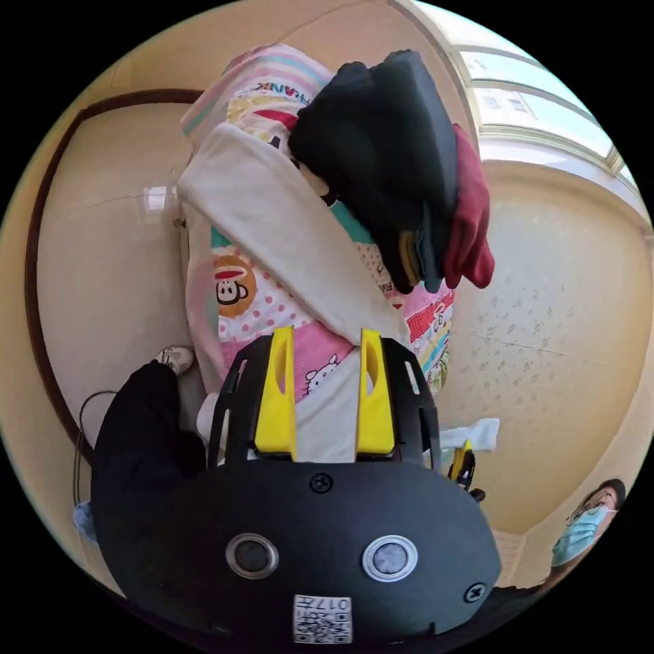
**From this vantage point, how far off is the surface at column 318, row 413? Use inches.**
13.9in

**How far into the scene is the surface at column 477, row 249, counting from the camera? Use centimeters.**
30.0cm

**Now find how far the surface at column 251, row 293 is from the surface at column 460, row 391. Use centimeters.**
206.7cm

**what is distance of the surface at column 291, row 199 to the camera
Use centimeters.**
22.5cm

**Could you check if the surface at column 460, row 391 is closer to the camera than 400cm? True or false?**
True

